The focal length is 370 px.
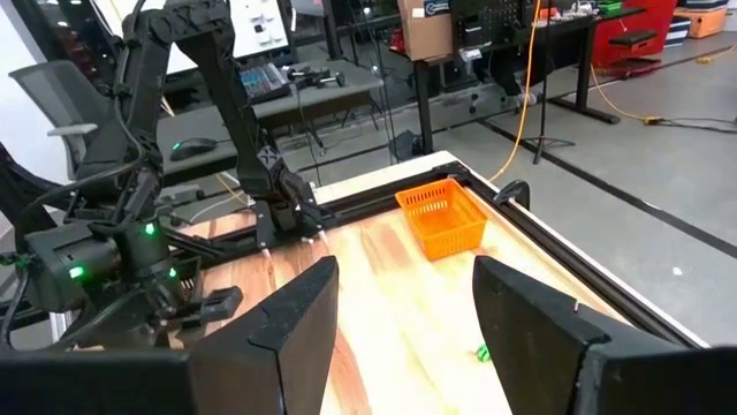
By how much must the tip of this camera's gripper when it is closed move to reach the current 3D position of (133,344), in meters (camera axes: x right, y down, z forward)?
(-0.256, 0.120, 0.264)

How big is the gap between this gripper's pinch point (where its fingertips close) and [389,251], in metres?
0.527

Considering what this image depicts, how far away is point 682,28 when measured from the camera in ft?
12.105

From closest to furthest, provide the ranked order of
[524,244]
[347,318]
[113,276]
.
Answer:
[113,276] → [347,318] → [524,244]

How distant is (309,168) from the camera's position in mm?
2976

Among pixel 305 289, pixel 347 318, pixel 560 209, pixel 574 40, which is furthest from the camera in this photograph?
pixel 574 40

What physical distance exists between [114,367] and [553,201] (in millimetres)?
2303

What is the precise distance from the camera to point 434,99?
12.395ft

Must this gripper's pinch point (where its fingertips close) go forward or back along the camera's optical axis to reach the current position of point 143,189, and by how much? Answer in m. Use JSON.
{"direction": "forward", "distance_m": 0.288}

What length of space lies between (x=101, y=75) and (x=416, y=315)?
356.0 cm

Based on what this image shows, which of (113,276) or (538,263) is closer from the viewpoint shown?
(113,276)

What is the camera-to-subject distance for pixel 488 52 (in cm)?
230.5

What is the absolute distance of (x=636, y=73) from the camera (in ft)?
11.557

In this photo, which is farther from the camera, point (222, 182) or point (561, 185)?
point (222, 182)

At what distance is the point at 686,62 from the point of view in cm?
351.4

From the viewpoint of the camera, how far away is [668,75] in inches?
132.29

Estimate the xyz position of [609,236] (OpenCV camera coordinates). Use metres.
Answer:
(1.124, 0.143, 1.777)

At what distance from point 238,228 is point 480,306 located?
744 mm

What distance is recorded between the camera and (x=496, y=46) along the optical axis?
2.213 meters

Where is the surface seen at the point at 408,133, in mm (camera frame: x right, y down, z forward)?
(267, -603, 3046)

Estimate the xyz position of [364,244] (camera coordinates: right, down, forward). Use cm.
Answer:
(-1.9, 6.7, 66.1)

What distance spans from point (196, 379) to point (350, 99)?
1.075 metres

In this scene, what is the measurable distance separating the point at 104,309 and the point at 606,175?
2.487 m

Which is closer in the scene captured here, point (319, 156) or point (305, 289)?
point (305, 289)

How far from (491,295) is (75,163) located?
2960 millimetres

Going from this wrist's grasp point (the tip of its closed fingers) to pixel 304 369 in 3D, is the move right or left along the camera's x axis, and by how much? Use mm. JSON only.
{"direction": "left", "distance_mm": 24}

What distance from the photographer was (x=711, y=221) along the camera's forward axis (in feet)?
5.712
